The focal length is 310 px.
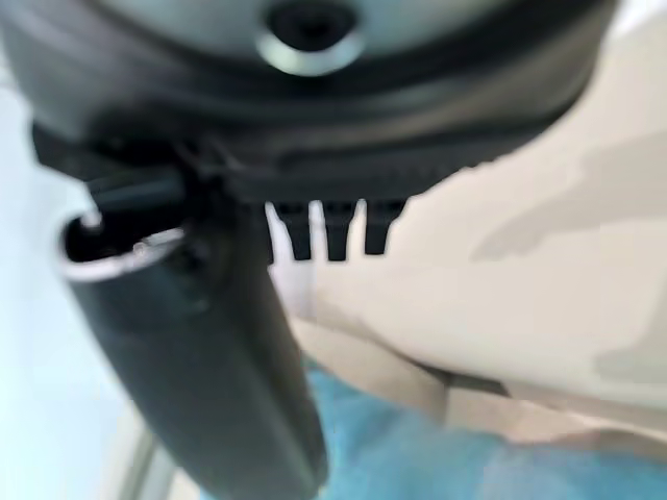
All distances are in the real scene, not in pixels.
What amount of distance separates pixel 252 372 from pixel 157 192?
0.139ft

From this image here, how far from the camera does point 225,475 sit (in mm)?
82

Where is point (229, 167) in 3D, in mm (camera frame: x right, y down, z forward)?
(-19, -17, 57)

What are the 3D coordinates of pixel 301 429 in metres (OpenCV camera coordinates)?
(-0.009, 0.046, 0.087)

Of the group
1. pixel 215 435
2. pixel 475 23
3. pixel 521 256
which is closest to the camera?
pixel 475 23

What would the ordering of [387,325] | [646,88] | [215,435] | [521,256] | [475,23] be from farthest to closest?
[387,325] → [521,256] → [646,88] → [215,435] → [475,23]

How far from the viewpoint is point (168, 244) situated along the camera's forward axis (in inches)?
2.15

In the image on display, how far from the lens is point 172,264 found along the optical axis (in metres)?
0.05

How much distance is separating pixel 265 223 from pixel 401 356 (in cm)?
35.8

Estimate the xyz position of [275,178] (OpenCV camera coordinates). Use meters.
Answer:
(-0.011, -0.016, 0.060)

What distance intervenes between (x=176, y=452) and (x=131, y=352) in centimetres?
3.2

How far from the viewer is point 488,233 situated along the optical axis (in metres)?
0.27

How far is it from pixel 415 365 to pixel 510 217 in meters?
0.22

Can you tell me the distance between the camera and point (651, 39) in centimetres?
17.4

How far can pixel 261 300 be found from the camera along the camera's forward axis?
7.1 centimetres

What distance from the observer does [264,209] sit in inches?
3.21

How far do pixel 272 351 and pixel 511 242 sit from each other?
0.23 meters

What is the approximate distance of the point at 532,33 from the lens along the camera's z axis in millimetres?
43

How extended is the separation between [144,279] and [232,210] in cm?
2.2

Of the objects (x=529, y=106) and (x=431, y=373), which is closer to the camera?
(x=529, y=106)

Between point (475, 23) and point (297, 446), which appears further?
point (297, 446)

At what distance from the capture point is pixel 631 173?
0.567 feet

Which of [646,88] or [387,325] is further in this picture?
[387,325]
